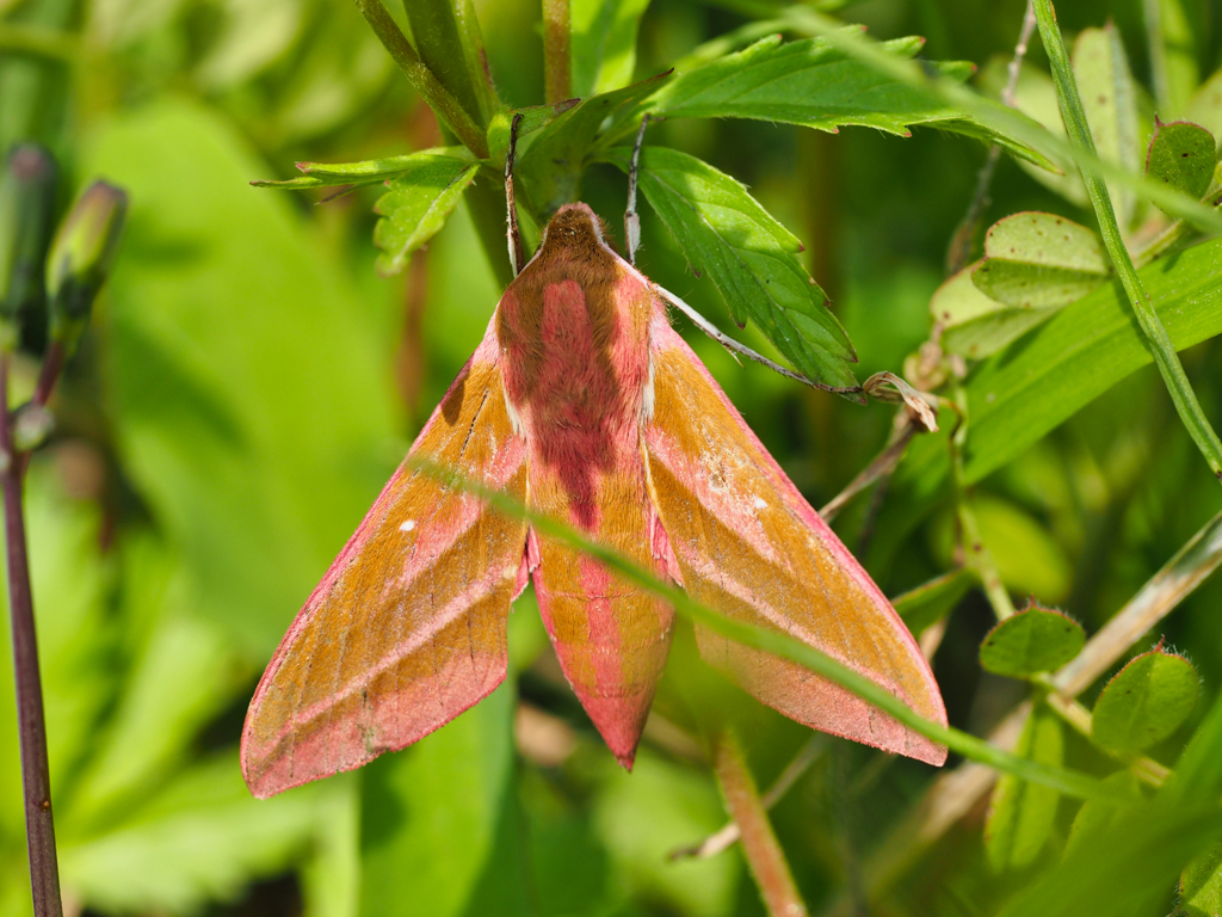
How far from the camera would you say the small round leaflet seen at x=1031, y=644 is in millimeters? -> 68
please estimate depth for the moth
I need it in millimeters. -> 70
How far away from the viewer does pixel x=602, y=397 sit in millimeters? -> 70
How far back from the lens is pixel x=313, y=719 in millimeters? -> 69
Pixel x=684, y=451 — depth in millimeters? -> 70
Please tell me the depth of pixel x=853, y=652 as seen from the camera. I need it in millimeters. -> 65
